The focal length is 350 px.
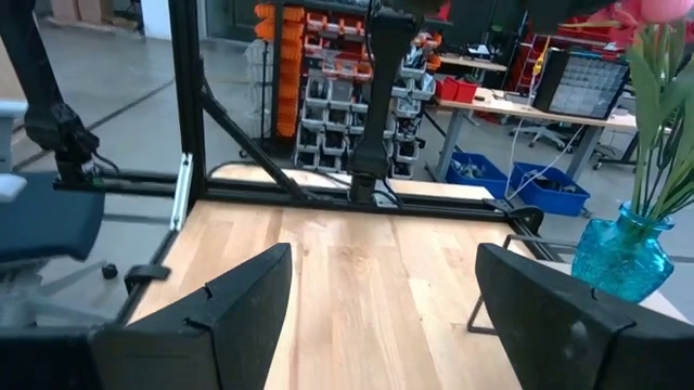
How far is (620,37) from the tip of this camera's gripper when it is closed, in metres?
0.329

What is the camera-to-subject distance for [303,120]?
2389 millimetres

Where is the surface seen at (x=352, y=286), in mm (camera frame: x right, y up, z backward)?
(8, -150, -593)

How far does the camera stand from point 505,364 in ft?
1.639

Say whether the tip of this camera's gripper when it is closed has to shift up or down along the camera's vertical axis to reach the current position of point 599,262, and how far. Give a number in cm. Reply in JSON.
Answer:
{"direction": "down", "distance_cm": 5.3}

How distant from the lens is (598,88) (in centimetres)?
242.5

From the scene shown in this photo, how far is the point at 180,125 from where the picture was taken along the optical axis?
67.0 cm

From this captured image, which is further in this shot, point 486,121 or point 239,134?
point 486,121

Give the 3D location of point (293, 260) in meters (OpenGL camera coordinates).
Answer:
(-0.098, -0.113, -0.629)

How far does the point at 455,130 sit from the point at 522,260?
2867 mm

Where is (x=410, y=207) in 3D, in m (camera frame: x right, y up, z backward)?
(0.146, -0.023, -0.826)

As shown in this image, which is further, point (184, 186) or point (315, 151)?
point (315, 151)

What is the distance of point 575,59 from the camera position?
7.665ft

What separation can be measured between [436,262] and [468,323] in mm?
151

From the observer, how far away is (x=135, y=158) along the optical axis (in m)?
2.604

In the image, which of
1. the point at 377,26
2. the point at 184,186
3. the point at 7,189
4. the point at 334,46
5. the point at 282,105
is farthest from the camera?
the point at 282,105

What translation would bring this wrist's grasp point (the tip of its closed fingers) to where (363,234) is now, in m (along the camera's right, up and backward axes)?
(0.022, -0.058, -0.620)

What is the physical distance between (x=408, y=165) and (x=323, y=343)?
7.092ft

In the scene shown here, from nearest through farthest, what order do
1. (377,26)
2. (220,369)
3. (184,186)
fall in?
1. (220,369)
2. (377,26)
3. (184,186)

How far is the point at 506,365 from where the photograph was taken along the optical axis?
0.498 metres

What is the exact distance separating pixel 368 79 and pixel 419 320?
1.967 m

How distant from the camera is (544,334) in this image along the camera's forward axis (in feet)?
0.245

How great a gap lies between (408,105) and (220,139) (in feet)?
5.568

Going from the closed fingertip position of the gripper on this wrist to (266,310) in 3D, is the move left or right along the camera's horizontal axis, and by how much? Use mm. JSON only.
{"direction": "left", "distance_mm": 30}

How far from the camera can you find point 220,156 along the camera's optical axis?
9.100 ft

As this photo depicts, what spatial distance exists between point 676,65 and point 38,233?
4.432 ft

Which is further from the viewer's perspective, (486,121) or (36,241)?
(486,121)
